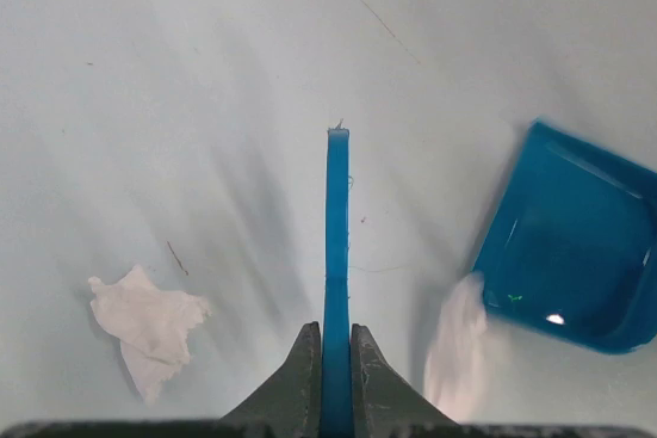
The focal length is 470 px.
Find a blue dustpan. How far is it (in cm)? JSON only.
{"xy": [583, 260], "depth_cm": 30.0}
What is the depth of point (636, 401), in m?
0.295
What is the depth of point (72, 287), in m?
0.297
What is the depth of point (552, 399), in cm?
29.4
